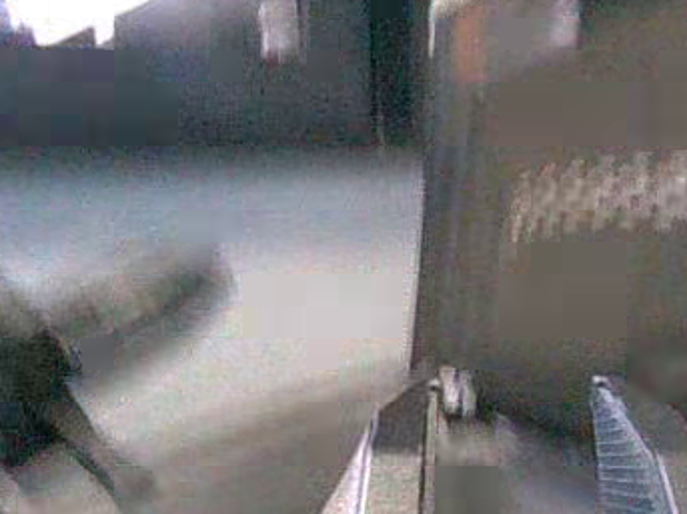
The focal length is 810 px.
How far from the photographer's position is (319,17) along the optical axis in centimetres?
70.9

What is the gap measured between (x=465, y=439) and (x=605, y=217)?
6.48 inches

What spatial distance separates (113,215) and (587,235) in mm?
365

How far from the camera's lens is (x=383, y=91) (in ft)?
2.389

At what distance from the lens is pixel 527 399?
480 mm

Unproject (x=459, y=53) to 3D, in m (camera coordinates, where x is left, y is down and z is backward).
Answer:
(-0.074, -0.129, -0.515)

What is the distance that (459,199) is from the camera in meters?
0.522

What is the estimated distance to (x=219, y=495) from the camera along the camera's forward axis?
47.3cm

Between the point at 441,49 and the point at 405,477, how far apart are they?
479 mm

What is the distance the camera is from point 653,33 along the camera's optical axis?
15.53 inches

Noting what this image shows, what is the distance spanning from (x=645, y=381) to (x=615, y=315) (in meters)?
0.039

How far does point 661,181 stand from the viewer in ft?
1.294

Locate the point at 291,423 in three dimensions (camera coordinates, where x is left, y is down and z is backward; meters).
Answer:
(0.032, 0.106, -0.518)

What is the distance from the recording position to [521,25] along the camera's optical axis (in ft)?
1.540

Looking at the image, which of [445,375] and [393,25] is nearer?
[445,375]

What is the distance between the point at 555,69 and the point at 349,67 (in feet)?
0.983

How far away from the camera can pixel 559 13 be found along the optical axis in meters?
0.446

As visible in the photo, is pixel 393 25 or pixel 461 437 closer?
pixel 461 437

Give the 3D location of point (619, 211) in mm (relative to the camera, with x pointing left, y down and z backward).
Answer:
(-146, -25, -418)

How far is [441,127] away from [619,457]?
454mm
